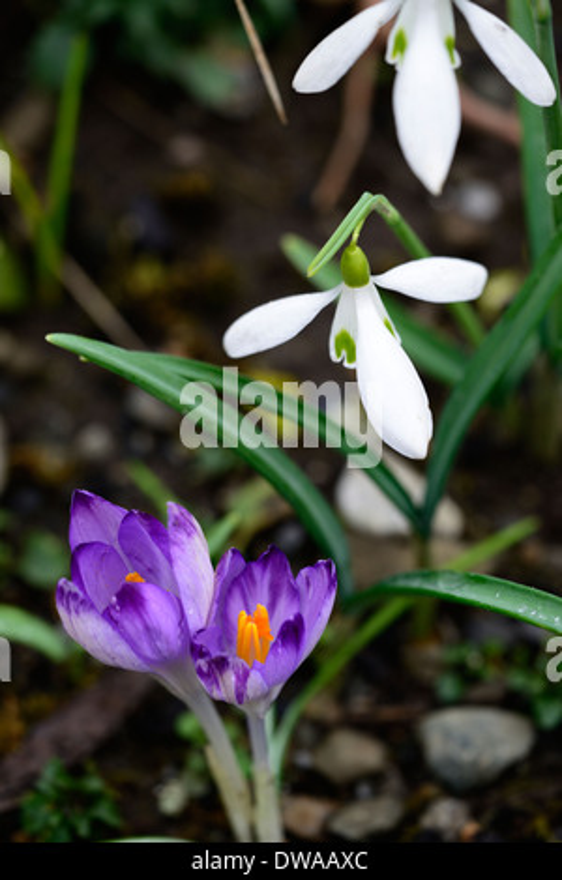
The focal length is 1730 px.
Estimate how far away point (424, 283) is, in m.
0.29
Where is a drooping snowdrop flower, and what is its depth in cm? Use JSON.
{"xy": [368, 336], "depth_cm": 28.6}
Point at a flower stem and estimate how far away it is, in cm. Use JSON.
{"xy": [216, 749], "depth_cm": 31.4}
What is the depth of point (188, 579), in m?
0.28
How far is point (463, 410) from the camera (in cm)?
33.8
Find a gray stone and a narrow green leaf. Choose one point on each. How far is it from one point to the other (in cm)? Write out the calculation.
Gray stone: pixel (474, 744), depth ≈ 35.8 cm
Narrow green leaf: pixel (229, 427), depth ≈ 32.3 cm
Difference in the image plane ≈ 8.2 cm
Depth difference = 35.8 - 32.3 = 3.5 cm
Distance = √(difference in the image plane² + depth difference²) = √(8.2² + 3.5²) = 8.9 cm
